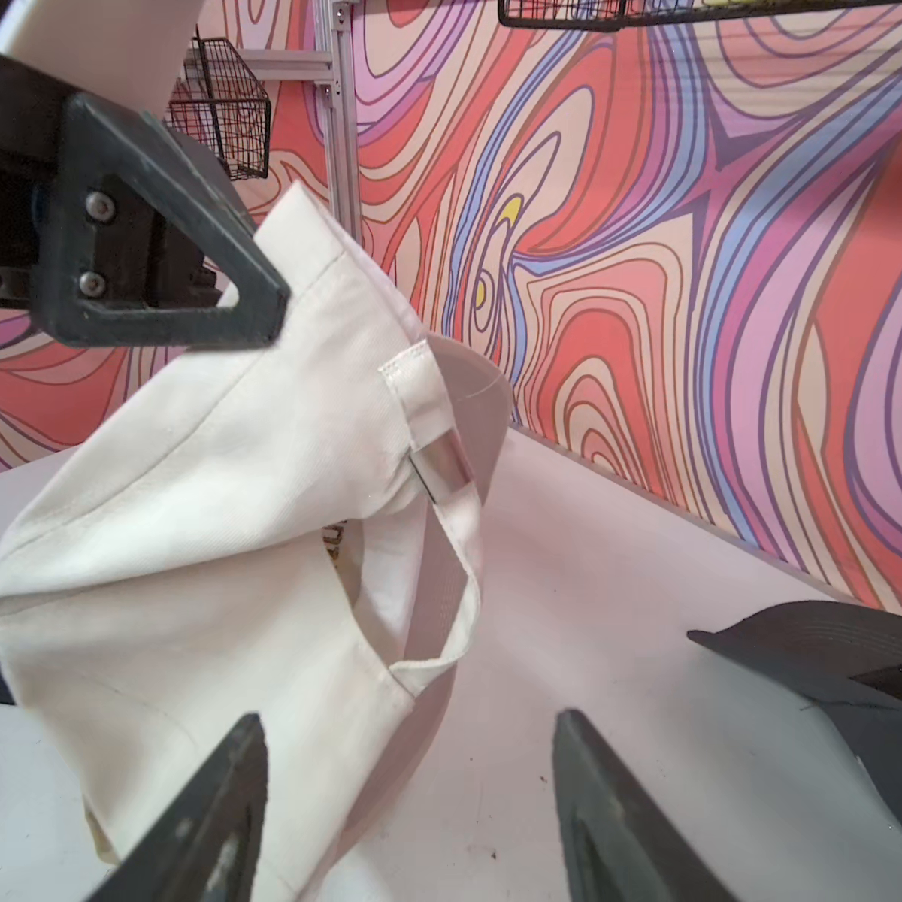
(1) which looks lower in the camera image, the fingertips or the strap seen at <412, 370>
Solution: In the camera image, the fingertips appear lower than the strap seen at <412, 370>.
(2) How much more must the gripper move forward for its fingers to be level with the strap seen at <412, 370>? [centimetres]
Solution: Looks like 7.4 cm.
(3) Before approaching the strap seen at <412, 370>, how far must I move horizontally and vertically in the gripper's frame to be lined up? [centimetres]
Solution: The gripper should go 0.2 cm left and 4.3 cm up.
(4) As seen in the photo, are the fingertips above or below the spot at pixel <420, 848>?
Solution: The fingertips appear above the spot at pixel <420, 848> in the photo.
